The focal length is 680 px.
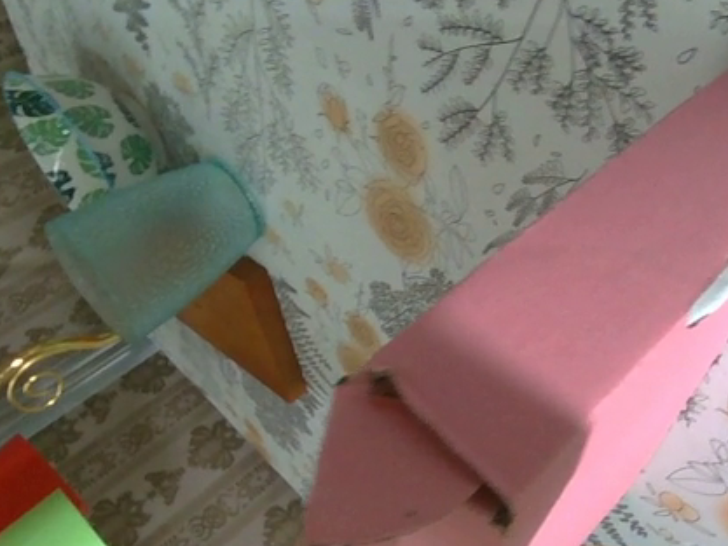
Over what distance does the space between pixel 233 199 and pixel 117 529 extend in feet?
1.816

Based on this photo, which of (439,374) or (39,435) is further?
(39,435)

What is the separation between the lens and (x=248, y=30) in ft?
1.026

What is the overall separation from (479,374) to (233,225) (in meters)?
0.307

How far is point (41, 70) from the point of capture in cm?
56.4

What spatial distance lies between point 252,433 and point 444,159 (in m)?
0.534

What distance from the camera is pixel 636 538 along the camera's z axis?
0.976 ft

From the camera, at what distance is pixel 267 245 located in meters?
0.426

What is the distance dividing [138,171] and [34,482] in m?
0.268

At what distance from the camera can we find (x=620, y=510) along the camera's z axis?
11.57 inches

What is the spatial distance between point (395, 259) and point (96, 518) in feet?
2.070

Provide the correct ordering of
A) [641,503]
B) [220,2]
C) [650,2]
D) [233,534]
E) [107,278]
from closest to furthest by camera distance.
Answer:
[650,2], [641,503], [220,2], [107,278], [233,534]

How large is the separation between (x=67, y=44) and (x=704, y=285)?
1.591 feet

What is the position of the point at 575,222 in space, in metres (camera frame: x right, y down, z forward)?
(0.036, -0.009, 0.115)

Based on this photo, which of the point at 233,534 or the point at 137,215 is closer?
the point at 137,215

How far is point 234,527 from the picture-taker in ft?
2.577

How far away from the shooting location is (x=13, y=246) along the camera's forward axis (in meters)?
0.705

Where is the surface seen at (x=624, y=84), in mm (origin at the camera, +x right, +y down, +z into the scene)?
(71, -52, 186)

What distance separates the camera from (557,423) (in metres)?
0.091

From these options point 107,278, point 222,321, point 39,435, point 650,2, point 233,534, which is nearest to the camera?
point 650,2

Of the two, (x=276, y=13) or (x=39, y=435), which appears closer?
(x=276, y=13)

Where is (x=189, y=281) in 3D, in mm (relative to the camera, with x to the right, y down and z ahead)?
(-93, 5, 375)

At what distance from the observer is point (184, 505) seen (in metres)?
0.799
